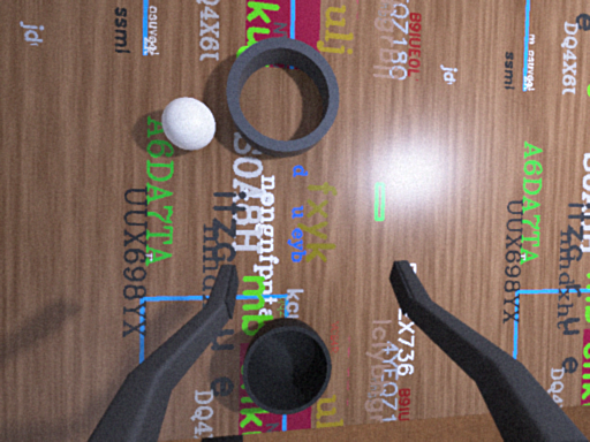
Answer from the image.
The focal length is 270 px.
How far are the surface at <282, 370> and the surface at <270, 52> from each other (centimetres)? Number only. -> 27.9
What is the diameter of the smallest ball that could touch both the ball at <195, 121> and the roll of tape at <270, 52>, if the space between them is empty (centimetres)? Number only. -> 1.4
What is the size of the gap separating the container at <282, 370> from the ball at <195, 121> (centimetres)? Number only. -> 15.8
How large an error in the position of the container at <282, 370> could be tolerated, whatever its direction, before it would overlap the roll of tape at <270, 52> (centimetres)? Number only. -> 14.2
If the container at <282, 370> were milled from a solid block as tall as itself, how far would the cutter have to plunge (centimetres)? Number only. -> 3.1
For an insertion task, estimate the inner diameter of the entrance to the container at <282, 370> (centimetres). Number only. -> 6.5
